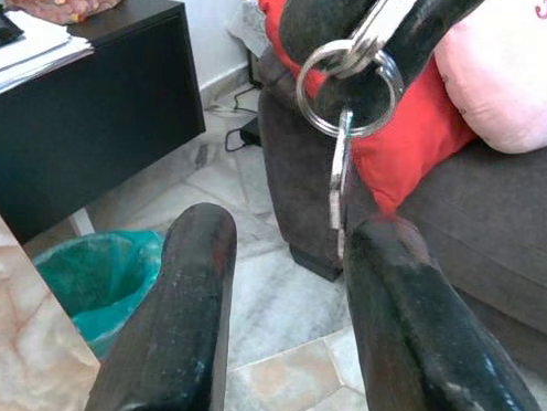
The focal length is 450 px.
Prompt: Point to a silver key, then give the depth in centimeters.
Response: [339, 185], 10 cm

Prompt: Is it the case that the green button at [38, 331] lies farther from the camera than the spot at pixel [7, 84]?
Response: not in frame

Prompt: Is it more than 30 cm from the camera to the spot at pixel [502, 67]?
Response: yes

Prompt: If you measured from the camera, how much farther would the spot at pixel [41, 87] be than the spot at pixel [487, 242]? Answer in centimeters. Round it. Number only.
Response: 10

